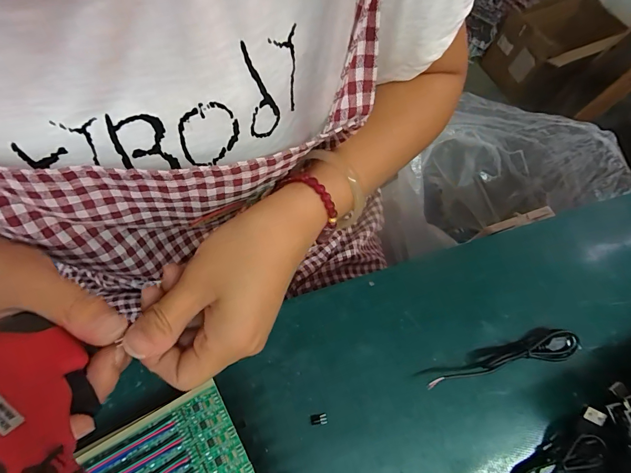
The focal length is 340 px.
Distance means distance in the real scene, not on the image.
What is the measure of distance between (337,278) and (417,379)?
0.137 metres

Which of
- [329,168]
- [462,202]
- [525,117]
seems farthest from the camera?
[462,202]

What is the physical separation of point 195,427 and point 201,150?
0.591ft

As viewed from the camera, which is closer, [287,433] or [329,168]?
[329,168]

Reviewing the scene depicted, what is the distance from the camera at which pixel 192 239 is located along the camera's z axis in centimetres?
28.1

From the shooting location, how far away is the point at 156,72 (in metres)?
0.160

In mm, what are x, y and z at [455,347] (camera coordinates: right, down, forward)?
(116, 92, 283)

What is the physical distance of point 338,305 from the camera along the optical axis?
289 mm

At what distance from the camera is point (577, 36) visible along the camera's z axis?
1.250 meters

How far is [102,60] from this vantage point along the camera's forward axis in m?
0.154

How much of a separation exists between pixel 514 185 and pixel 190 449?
2.276 feet

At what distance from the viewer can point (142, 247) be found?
245 mm

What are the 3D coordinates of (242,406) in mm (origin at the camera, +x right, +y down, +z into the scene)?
(-56, 130, 259)

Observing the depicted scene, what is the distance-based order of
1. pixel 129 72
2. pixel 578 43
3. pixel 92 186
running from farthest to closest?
pixel 578 43 → pixel 92 186 → pixel 129 72

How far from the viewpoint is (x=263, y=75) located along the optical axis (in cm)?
17.5

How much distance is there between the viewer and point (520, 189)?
0.663m

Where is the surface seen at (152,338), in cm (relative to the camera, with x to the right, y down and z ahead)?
(-8.4, 5.2, 17.4)

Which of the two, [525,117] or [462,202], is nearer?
[525,117]

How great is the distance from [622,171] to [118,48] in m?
0.618

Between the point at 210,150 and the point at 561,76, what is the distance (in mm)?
1415

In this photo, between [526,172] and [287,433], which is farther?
[526,172]

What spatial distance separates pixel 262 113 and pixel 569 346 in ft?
0.972

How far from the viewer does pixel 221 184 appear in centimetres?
19.7
